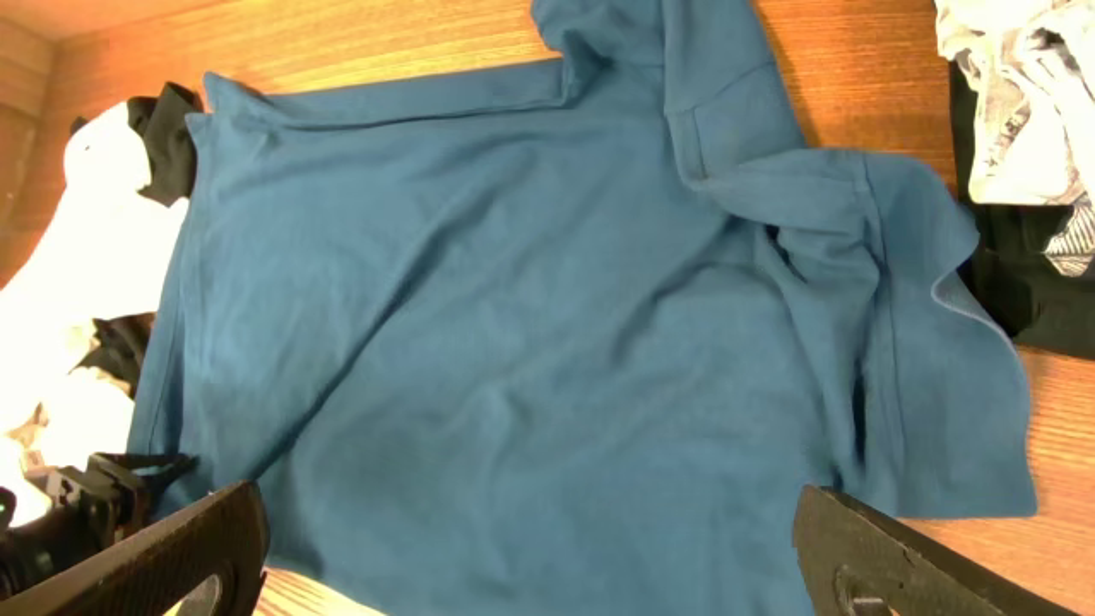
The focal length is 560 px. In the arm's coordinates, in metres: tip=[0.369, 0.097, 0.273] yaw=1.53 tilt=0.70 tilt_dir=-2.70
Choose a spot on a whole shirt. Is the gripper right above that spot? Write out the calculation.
Whole shirt: pixel (560, 315)
Going straight down, the gripper lands at: (707, 436)
Error right in the picture: about -0.101 m
Error up in the picture: about 0.084 m
Picture right, in the arm's axes = (cos(yaw), sin(yaw)) = (cos(1.53), sin(1.53)) = (0.041, 0.999)
Picture up, in the arm's axes = (-sin(yaw), cos(yaw)) = (-0.999, 0.041)
Move = error right * picture right + error up * picture up = -0.101 * (0.041, 0.999) + 0.084 * (-0.999, 0.041) = (-0.088, -0.097) m
Goal = tip + move = (0.369, 0.097) + (-0.088, -0.097) = (0.281, 0.000) m
Distance to move = sqrt((-0.088)^2 + (-0.097)^2) = 0.131 m
Lined up (within 0.02 m)? 0.131 >= 0.02, so no
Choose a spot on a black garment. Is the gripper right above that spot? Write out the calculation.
Black garment: pixel (1039, 302)
Going straight down, the gripper lands at: (707, 436)
Error right in the picture: about 0.163 m
Error up in the picture: about 0.069 m
Picture right, in the arm's axes = (cos(yaw), sin(yaw)) = (cos(1.53), sin(1.53)) = (0.041, 0.999)
Picture up, in the arm's axes = (-sin(yaw), cos(yaw)) = (-0.999, 0.041)
Move = error right * picture right + error up * picture up = 0.163 * (0.041, 0.999) + 0.069 * (-0.999, 0.041) = (-0.062, 0.166) m
Goal = tip + move = (0.369, 0.097) + (-0.062, 0.166) = (0.307, 0.263) m
Distance to move = sqrt((-0.062)^2 + 0.166^2) = 0.177 m
Lined up (within 0.02 m)? 0.177 >= 0.02, so no
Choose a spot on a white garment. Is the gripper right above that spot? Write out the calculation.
White garment: pixel (1017, 41)
Going straight down, the gripper lands at: (707, 436)
Error right in the picture: about 0.149 m
Error up in the picture: about 0.176 m
Picture right, in the arm's axes = (cos(yaw), sin(yaw)) = (cos(1.53), sin(1.53)) = (0.041, 0.999)
Picture up, in the arm's axes = (-sin(yaw), cos(yaw)) = (-0.999, 0.041)
Move = error right * picture right + error up * picture up = 0.149 * (0.041, 0.999) + 0.176 * (-0.999, 0.041) = (-0.170, 0.156) m
Goal = tip + move = (0.369, 0.097) + (-0.170, 0.156) = (0.199, 0.253) m
Distance to move = sqrt((-0.170)^2 + 0.156^2) = 0.231 m
Lined up (within 0.02 m)? 0.231 >= 0.02, so no
